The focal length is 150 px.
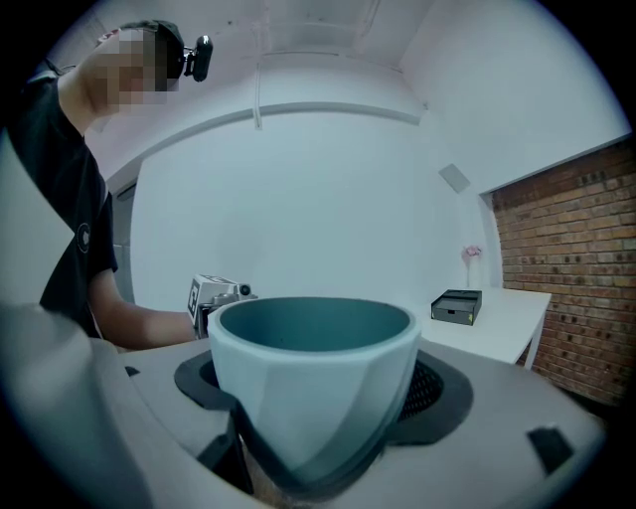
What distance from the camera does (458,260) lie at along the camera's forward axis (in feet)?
2.614

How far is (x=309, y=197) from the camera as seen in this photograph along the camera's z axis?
71.4 cm

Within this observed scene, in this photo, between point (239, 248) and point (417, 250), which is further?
point (417, 250)

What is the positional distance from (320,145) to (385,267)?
75.6 centimetres

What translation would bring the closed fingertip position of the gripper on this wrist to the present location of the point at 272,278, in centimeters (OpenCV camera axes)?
(-20.8, 5.7, 58.1)

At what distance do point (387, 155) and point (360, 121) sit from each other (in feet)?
0.967

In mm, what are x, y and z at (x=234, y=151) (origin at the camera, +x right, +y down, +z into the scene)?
(-476, -589, 684)

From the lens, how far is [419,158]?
791mm

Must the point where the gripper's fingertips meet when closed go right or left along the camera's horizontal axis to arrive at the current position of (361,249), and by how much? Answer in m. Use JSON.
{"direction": "right", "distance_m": 0.221}

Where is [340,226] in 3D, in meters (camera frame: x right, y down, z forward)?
(0.108, -0.144, 0.724)

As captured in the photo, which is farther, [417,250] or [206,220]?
[417,250]

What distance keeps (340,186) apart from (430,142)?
84.3 centimetres

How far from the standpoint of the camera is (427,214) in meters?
0.778

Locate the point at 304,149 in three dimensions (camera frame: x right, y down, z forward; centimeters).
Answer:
(-7.5, -58.0, 72.0)

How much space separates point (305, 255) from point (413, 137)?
112.2 centimetres

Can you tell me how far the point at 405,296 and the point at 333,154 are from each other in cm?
88.2

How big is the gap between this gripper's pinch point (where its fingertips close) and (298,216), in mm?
653

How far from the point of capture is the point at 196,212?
65.8 centimetres

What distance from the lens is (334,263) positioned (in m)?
0.716

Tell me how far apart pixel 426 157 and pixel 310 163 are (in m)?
0.820

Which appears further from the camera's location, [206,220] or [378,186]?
[378,186]

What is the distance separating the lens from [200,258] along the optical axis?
0.656 metres

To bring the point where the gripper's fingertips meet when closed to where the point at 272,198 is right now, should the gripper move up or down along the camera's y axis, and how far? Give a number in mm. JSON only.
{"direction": "up", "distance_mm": 336}

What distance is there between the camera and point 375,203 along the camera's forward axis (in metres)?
0.746

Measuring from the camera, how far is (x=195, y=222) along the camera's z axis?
0.657 meters
